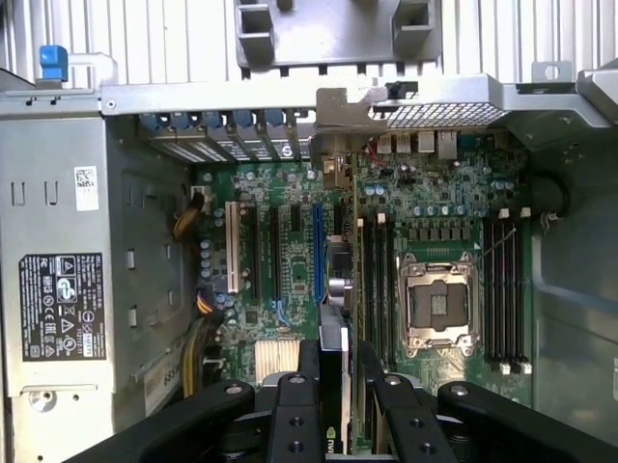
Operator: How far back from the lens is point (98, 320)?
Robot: 22.6 centimeters
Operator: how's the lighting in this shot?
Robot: bright and mostly even
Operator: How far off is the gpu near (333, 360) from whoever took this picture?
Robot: 13.1 centimeters
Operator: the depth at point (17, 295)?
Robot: 22.6 centimeters
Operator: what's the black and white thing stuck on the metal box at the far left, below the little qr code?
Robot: it's a printed label with warning and certification symbols.
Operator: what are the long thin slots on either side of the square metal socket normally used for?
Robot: they hold the computer's memory modules.
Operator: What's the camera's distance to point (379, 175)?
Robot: 36.3 centimeters
